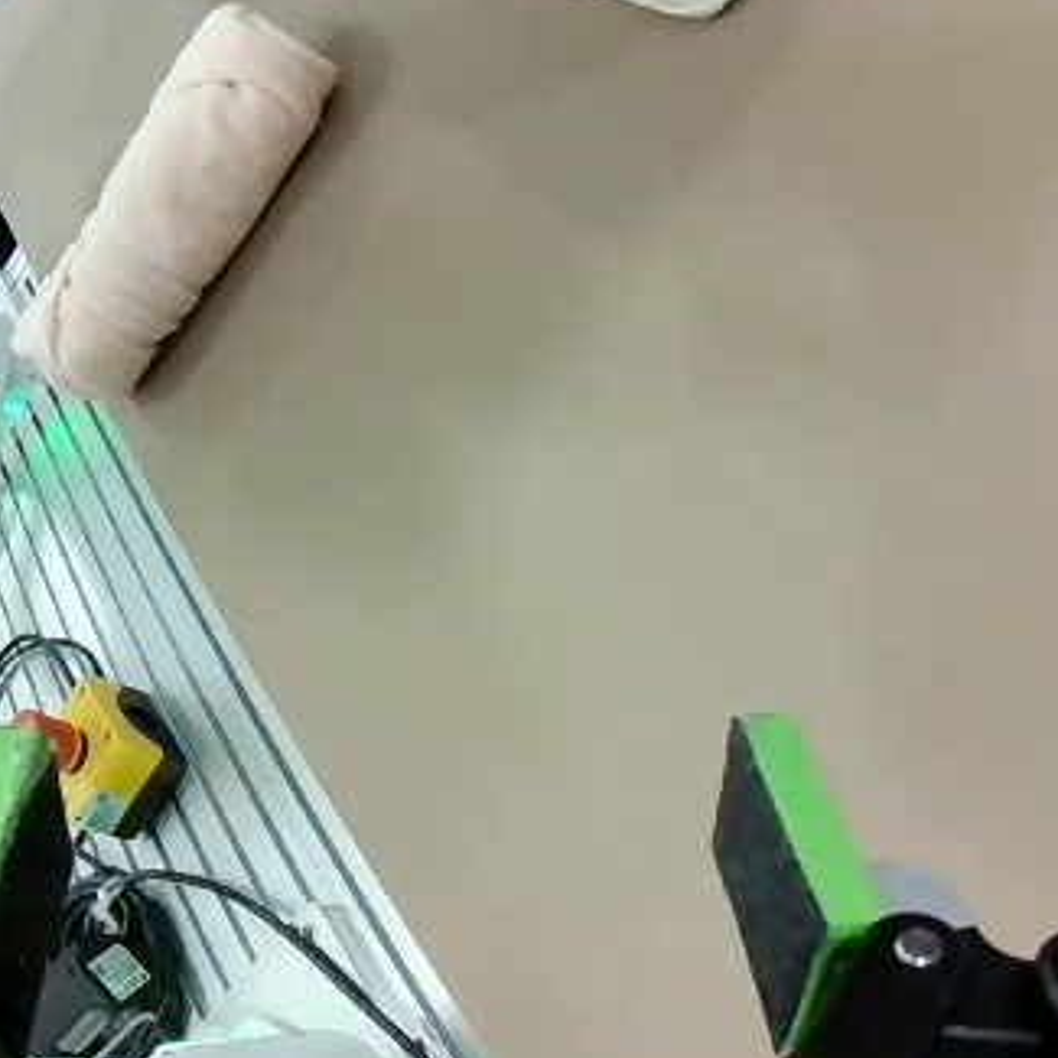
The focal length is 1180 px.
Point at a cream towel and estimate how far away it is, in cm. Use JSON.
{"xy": [226, 131], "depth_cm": 54.9}
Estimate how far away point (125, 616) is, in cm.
83.1
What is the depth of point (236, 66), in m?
0.543
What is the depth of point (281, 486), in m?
0.520
